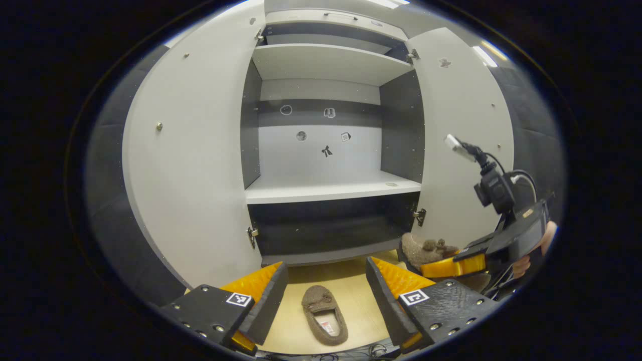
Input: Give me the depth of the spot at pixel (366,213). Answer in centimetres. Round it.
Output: Roughly 62 cm from the viewpoint.
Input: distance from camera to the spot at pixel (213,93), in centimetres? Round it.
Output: 15 cm from the camera.
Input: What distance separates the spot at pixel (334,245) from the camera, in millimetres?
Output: The spot at pixel (334,245) sits about 425 mm away.
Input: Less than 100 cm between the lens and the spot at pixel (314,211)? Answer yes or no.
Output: Yes.
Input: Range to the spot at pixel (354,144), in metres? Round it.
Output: 0.57 m or so.
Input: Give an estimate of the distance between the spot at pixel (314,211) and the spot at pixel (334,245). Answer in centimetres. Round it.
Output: Just about 19 cm.
